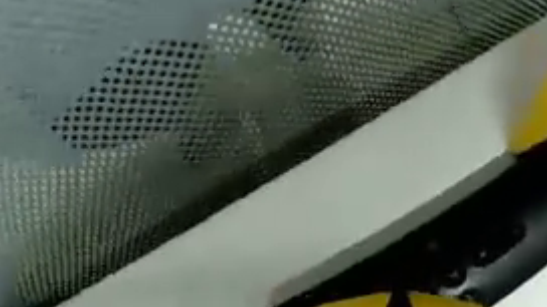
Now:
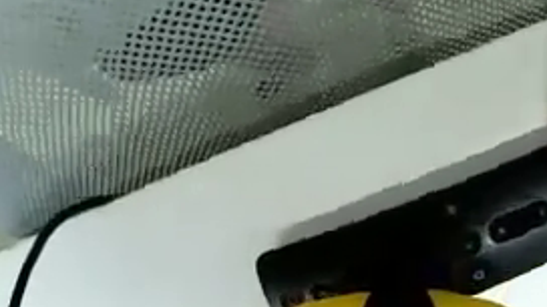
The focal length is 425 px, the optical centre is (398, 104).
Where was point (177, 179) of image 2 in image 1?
[152, 256]
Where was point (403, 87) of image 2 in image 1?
[366, 137]
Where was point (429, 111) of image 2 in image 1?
[394, 156]
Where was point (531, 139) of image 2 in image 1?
[494, 167]
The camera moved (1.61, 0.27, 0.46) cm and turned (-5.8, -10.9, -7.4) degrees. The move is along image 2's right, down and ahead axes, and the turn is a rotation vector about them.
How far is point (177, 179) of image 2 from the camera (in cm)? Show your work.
Match in image 1: (152, 256)
Lens distortion: too large to triangulate
Depth by eye ~ 15.3 cm
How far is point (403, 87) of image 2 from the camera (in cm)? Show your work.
Match in image 1: (366, 137)
Lens distortion: small
With the camera's turn undone = (366, 137) rotated by (5.8, 10.9, 7.4) degrees = (446, 95)
Disparity in x = 446 - 403 = 43 px
Pixels from centre = 446 - 398 = 48 px
Depth = (focal length * move right - pixels from centre * move ahead) / disparity = (425 * 1.61 - 48 * 0.46) / 43 = (684.25 - 22.08) / 43 = 662.17 / 43 = 15.4 cm
